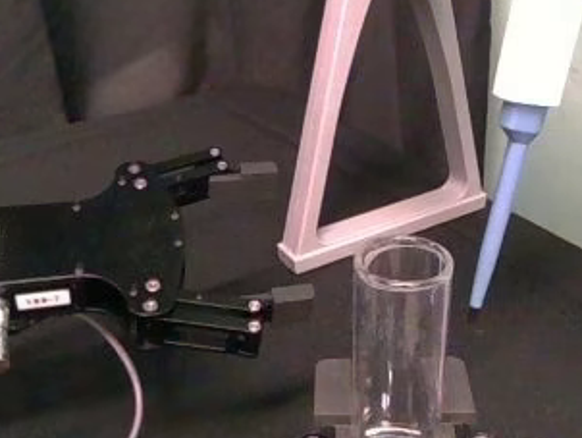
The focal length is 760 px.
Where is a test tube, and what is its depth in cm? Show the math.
Location: (407, 332)
Endpoints: (355, 385), (440, 385)
Apparent size = 440 − 355 = 85 px
Actual size ≈ 1.6 cm
Depth = focal length × actual size / apparent size = 760 × 1.6 / 85 = 14.3 cm
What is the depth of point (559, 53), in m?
0.31
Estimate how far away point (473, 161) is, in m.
0.60
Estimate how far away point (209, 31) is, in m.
0.79
